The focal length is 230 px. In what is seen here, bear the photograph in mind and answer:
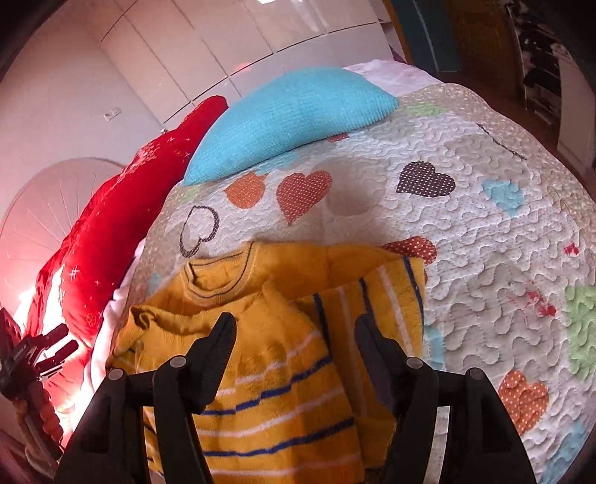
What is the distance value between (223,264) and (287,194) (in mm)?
138

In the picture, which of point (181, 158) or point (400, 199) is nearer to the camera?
point (400, 199)

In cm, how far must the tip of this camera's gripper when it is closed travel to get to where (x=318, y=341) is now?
3.2

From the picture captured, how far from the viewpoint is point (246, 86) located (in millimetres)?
1451

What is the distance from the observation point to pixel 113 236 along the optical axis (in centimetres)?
46.3

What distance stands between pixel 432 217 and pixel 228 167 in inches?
14.31

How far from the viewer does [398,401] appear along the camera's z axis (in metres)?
0.060

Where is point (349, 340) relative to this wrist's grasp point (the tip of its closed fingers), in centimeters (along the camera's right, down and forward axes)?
(4.0, 2.5, 3.1)

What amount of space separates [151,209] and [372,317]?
0.648 meters

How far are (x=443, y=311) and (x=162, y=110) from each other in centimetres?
243.5

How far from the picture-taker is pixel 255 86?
1450mm

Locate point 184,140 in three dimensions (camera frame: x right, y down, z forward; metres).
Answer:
(-0.392, -0.416, 0.670)

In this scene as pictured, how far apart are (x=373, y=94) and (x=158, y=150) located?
2.250 feet

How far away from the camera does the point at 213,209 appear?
0.401m

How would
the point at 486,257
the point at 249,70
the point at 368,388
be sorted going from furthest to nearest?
the point at 249,70 > the point at 486,257 > the point at 368,388

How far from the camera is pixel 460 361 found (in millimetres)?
126

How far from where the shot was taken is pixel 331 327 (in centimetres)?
17.0

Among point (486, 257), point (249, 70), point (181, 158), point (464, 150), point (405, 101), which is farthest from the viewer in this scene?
point (249, 70)

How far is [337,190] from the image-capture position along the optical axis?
28.9cm

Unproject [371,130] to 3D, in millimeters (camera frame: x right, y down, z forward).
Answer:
(136, -224, 342)

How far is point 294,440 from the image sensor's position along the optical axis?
11.2 cm

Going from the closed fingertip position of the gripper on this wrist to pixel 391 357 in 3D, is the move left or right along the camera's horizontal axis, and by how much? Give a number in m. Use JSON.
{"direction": "right", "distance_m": 0.037}

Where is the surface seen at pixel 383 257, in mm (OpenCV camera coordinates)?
(77, 0, 188)

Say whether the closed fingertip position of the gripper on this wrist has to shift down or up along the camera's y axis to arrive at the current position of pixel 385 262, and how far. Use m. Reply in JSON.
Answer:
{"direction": "up", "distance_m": 0.032}

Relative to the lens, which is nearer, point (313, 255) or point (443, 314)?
point (443, 314)

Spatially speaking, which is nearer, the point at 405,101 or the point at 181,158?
the point at 405,101

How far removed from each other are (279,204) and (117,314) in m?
0.461
